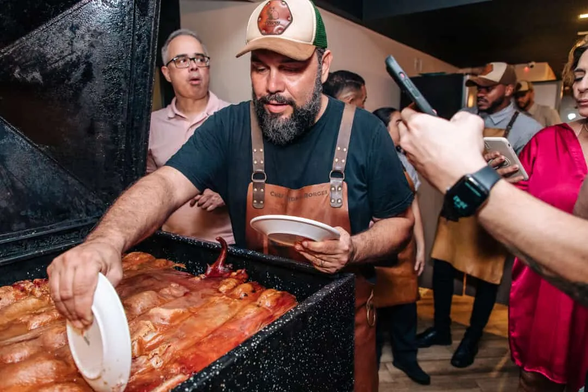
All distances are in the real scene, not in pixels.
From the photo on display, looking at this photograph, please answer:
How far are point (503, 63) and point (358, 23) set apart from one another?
160 centimetres

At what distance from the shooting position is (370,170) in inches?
61.5

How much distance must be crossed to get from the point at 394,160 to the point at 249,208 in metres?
0.61

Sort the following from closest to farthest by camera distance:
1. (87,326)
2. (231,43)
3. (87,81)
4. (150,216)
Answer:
(87,326), (150,216), (87,81), (231,43)

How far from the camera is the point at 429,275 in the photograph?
14.3 feet

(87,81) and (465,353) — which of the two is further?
(465,353)

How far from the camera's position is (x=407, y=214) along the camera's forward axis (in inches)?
64.4

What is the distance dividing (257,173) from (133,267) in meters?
0.61

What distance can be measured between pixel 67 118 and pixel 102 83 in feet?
0.69

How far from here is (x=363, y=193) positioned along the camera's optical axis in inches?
61.7

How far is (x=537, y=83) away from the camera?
8.05 m

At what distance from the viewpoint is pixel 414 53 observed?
570cm

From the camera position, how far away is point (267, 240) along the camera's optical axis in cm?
160

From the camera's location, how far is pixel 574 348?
168cm

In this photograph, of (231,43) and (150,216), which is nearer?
(150,216)

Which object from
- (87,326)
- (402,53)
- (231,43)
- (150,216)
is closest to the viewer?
(87,326)

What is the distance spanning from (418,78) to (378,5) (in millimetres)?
1401

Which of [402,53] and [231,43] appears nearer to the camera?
[231,43]

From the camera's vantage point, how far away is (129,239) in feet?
3.85

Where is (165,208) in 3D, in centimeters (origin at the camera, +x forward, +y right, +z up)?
(142, -46, -4)

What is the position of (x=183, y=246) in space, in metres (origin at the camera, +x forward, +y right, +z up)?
(1.60, -0.45, -0.20)

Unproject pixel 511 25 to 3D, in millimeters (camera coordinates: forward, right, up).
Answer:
(4809, 2618, 2055)

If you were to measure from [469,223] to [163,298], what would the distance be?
8.20 ft
